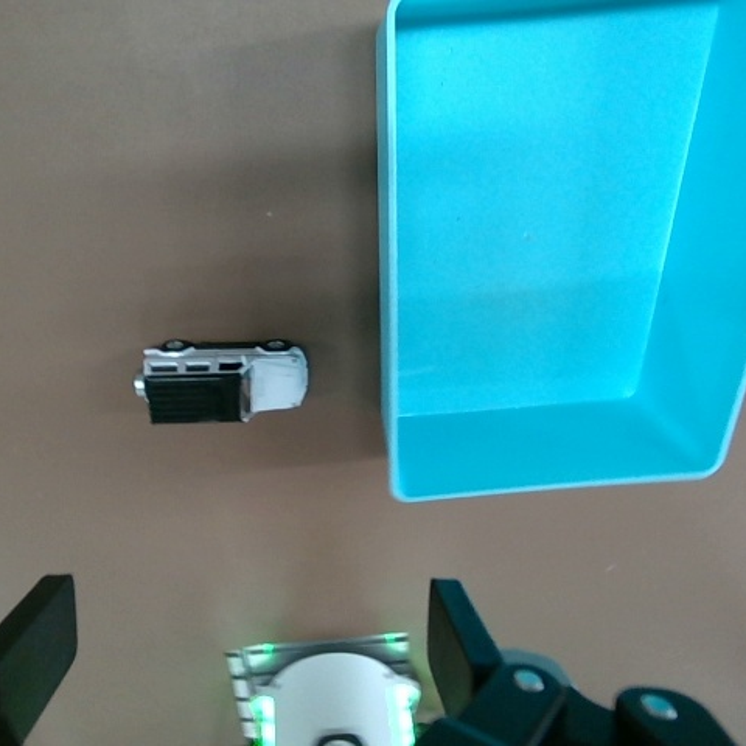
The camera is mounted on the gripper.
<question>Move the end effector until it points at the teal bin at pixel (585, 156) — how far in each direction, sideways and vertical (cm)? Roughly is fine. Digits only. Use signs: + is right and up.</question>
<answer>[22, 18]</answer>
<question>Measured only along the gripper's pointing direction, how far away from the fingertips is the teal bin (cm)? Roughly is fine. Digits only.</question>
<answer>28</answer>
